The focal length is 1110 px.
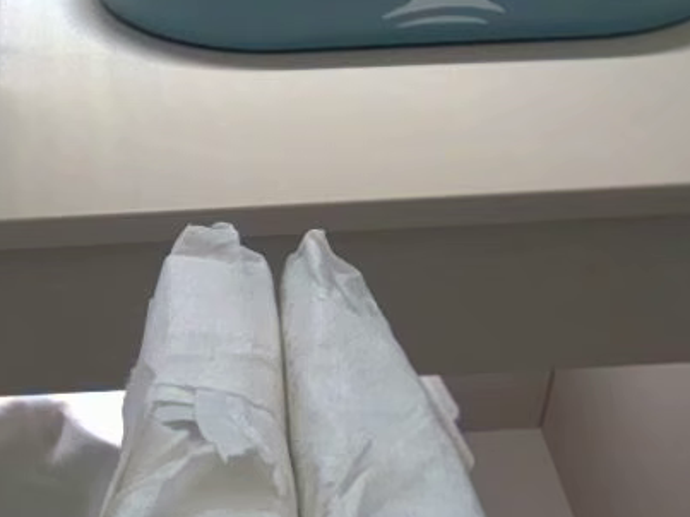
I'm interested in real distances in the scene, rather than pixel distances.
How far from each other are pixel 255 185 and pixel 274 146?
0.03m

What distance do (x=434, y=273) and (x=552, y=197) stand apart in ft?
0.18

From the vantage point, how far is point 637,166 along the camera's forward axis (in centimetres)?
47.4

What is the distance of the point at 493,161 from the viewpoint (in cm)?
47.3

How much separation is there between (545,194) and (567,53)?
0.12 metres

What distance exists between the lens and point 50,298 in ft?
1.49

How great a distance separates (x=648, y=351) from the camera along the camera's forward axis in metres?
0.53

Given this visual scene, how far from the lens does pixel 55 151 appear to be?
46.8cm

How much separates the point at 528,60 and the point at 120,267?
0.22m

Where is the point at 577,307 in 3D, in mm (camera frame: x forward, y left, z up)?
(503, -98, -22)

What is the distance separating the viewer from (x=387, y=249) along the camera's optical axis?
0.46 meters

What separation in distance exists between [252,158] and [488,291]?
115mm

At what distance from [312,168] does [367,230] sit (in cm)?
3.5

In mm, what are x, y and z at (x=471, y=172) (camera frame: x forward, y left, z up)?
(465, -49, 34)

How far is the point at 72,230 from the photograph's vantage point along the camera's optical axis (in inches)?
17.07

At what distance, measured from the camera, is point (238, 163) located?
1.524ft

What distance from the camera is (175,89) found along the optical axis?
515mm

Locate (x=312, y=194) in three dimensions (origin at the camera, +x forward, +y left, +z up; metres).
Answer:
(0.449, 0.014, 0.025)
